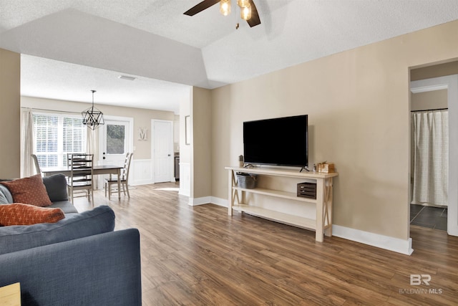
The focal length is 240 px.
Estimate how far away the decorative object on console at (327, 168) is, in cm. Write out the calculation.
Edges: (317, 167), (335, 167)
Physical span ≈ 23.3 cm
Apparent span = 335 - 317 = 18 px
Depth = focal length × physical span / apparent span = 240 × 23.3 / 18 = 310.7 cm
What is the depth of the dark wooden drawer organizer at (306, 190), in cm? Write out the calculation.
Edges: (296, 190), (316, 190)
Physical span ≈ 26.8 cm
Apparent span = 316 - 296 = 20 px
Depth = focal length × physical span / apparent span = 240 × 26.8 / 20 = 321.6 cm
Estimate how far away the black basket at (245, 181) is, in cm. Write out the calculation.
Edges: (236, 180), (256, 180)
Physical span ≈ 33.3 cm
Apparent span = 256 - 236 = 20 px
Depth = focal length × physical span / apparent span = 240 × 33.3 / 20 = 399.6 cm
